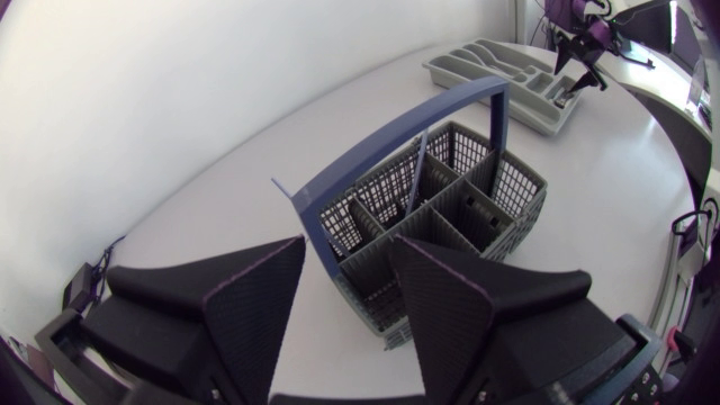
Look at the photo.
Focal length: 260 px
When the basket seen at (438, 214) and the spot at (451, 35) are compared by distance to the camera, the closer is the basket seen at (438, 214).
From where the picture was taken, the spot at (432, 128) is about 47.2 centimeters away.
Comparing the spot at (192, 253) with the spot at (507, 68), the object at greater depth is the spot at (507, 68).
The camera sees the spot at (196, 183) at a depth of 57.9 centimeters.
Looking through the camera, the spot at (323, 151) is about 51.6 centimeters away.
